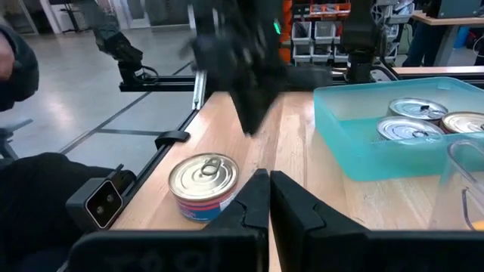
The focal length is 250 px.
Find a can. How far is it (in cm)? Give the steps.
Location: (205, 185)
Edge pixels: (176, 200), (238, 170)
Span in pixels = √((238 − 176)² + (200 − 170)²) = 69 px
Physical span ≈ 8.0 cm
Distance = focal length × physical span ÷ span in pixels = 250 × 8.0 ÷ 69 = 29.0 cm
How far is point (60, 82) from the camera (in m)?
3.537
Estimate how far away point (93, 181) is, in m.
0.285
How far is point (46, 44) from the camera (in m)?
5.138
